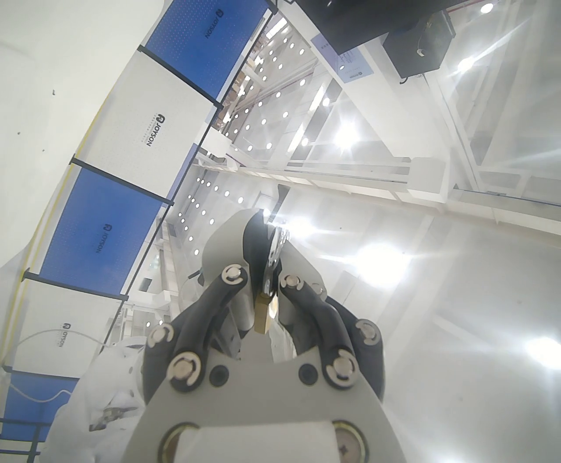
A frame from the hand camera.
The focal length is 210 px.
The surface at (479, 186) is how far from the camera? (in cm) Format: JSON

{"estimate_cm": 459.9}

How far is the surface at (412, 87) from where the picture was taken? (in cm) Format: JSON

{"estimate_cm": 315.3}

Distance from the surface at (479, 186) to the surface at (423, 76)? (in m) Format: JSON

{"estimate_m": 3.186}

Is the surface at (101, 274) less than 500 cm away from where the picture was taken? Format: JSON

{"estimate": true}

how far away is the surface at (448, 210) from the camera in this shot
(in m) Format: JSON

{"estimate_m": 5.019}

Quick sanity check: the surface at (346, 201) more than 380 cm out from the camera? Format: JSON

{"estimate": true}

